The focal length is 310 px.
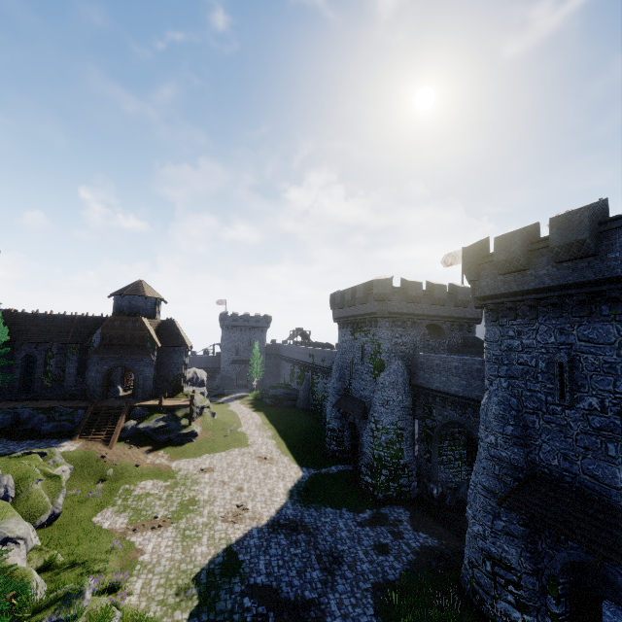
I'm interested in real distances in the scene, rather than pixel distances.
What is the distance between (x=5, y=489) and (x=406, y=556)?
22463mm

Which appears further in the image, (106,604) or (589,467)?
(589,467)

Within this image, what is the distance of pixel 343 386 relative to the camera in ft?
107

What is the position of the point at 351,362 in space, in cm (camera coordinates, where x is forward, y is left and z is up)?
(3103, -402, -519)

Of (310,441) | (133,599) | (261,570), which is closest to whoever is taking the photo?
(133,599)

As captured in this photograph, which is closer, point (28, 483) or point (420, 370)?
point (28, 483)

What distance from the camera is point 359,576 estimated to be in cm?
1566

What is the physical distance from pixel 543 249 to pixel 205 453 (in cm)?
3091

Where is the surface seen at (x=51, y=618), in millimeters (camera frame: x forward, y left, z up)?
(9695, 8074, -9589)

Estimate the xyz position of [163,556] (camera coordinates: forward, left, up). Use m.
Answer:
(15.92, 7.54, -12.56)

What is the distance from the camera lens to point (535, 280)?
526 inches

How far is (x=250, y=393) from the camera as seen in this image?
6444 centimetres

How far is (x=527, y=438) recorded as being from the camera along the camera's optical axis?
1376 cm

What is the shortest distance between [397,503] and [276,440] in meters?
15.7

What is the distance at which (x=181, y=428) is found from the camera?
3186 cm

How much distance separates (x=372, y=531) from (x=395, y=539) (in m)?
1.42

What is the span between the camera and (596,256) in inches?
445

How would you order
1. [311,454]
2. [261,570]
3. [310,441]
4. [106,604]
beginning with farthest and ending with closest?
[310,441]
[311,454]
[261,570]
[106,604]

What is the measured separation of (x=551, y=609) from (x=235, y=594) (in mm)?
12897

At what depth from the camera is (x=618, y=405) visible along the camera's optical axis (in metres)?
10.8

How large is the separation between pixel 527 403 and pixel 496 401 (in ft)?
4.40

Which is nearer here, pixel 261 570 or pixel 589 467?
pixel 589 467

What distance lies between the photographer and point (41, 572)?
13820 mm
